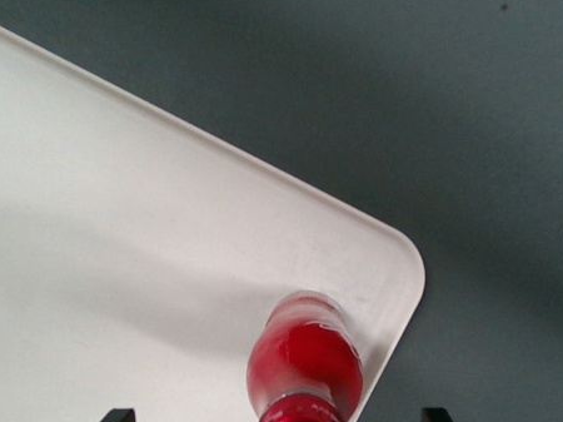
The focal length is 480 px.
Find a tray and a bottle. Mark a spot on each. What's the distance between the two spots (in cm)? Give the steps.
Tray: pixel (99, 257), depth ≈ 31.9 cm
Bottle: pixel (304, 365), depth ≈ 20.1 cm
Offset in the image plane ≈ 14.3 cm
Depth offset = 31.9 − 20.1 = 11.8 cm
Total distance = √(offset in the image plane² + depth offset²) = √(14.3² + 11.8²) = 18.5 cm
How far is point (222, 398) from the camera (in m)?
0.324
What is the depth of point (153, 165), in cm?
31.9
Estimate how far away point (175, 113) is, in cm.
31.9
